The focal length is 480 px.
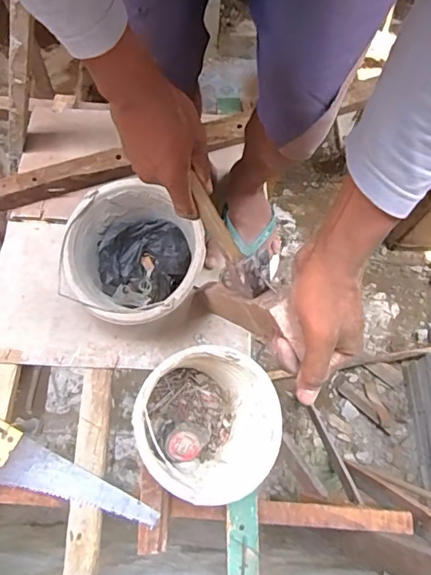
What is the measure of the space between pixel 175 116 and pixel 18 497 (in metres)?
0.785

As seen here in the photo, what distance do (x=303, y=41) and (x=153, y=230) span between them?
19.08 inches

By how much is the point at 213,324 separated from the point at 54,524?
45.18 inches

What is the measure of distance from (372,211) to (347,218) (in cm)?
2.3

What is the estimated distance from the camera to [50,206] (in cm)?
103.3

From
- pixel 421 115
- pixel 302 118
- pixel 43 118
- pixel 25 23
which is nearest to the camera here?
pixel 421 115

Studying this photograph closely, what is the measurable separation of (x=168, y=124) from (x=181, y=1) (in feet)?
0.696

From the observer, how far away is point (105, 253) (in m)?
0.876

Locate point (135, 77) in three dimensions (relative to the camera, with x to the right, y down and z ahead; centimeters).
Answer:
(-7.0, -18.5, 41.2)

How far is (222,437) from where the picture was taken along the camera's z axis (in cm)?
88.9

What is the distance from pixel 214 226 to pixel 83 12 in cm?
22.8

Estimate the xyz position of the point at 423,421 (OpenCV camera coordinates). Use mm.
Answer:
(830, 533, 1966)

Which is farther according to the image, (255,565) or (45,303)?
(45,303)

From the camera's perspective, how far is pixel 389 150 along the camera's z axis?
0.339 meters

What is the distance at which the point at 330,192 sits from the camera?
2.383 meters

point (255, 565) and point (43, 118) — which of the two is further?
point (43, 118)

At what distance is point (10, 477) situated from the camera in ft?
2.861

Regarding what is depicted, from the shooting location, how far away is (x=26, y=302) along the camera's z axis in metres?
0.973

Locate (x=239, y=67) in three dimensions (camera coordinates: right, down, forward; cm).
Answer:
(13.3, -121.8, 260.8)

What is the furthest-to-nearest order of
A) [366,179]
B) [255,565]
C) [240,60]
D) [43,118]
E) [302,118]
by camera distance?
[240,60]
[43,118]
[255,565]
[302,118]
[366,179]

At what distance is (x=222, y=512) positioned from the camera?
2.973ft

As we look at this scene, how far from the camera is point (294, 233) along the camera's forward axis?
7.644 feet

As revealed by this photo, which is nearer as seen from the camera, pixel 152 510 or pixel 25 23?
pixel 25 23
